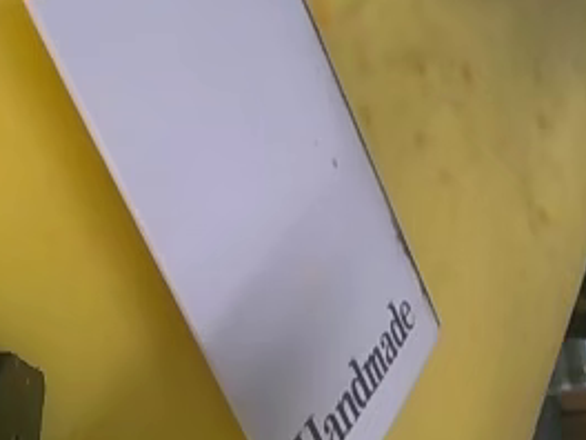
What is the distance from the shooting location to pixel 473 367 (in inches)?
7.99

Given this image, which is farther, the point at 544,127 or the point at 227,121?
the point at 544,127

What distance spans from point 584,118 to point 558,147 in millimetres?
39

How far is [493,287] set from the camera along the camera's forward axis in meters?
0.223

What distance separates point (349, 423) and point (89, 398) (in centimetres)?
5.1

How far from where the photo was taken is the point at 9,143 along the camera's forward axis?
0.341ft

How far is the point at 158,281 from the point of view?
0.120m

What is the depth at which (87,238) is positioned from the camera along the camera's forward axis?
111mm

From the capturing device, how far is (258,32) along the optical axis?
14.7cm

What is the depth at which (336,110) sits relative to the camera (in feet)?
0.532

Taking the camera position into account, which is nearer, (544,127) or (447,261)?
(447,261)

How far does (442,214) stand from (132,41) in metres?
0.108

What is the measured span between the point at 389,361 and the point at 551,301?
0.375 ft

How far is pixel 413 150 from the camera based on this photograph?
0.661 ft

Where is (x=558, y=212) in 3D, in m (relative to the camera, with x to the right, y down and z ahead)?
(0.083, -0.002, 0.279)

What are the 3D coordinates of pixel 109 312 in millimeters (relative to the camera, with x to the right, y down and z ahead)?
(-23, 12, 111)

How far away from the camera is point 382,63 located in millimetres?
197

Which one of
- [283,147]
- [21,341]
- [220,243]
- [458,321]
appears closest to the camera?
[21,341]

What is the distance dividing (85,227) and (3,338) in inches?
0.79

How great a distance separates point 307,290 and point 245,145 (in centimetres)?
2.5

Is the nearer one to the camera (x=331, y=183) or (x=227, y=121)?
(x=227, y=121)

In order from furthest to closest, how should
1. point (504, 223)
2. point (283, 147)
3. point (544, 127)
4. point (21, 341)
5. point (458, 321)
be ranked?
point (544, 127), point (504, 223), point (458, 321), point (283, 147), point (21, 341)

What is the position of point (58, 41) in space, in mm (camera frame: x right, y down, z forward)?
(-28, -21, 106)
